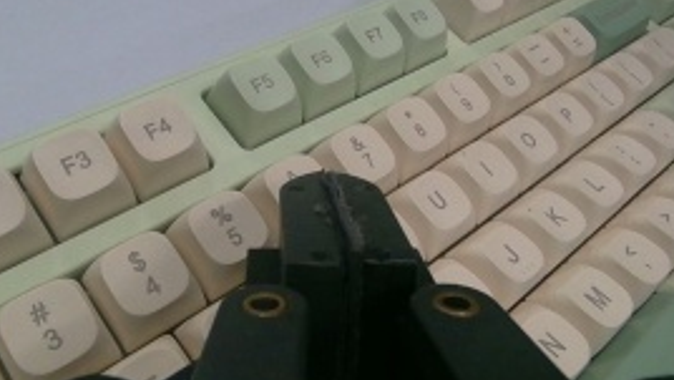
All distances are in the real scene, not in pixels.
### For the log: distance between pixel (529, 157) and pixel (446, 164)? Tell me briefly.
About 0.9 inches, straight-line.

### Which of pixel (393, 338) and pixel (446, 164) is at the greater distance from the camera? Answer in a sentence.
Pixel (446, 164) sits farther back.

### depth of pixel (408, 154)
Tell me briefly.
Roughly 5.3 inches.

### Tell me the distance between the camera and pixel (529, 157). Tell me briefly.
About 5.8 inches from the camera.

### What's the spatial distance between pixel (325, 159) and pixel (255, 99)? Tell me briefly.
Best guess: 0.8 inches.

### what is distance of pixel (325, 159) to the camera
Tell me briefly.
Roughly 4.9 inches from the viewpoint.

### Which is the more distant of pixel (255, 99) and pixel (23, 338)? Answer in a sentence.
Pixel (255, 99) lies farther out.

